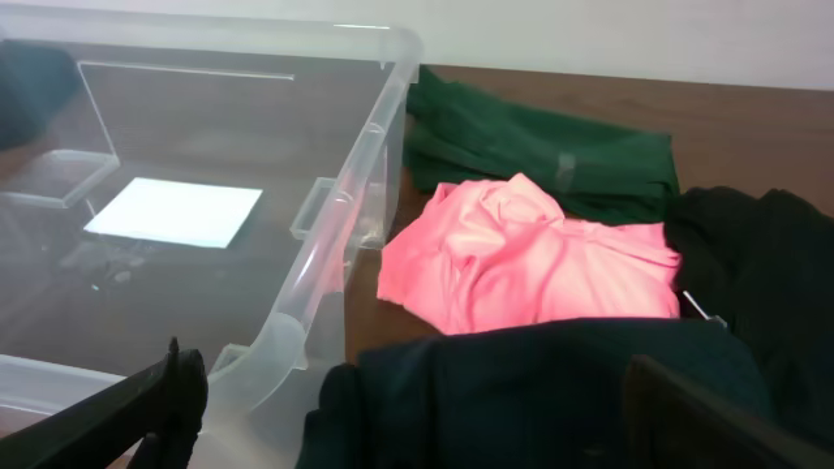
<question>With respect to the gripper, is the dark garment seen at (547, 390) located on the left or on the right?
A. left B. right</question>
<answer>B</answer>
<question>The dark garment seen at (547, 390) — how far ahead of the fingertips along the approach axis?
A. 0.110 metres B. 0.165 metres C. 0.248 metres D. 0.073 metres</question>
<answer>D</answer>
